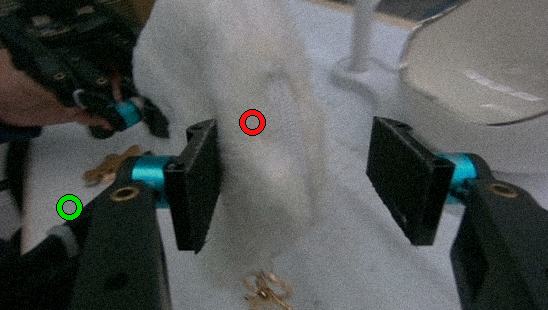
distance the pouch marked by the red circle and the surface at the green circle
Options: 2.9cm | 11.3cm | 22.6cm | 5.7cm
22.6cm
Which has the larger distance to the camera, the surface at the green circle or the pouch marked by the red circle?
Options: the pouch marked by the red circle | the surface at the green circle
the surface at the green circle
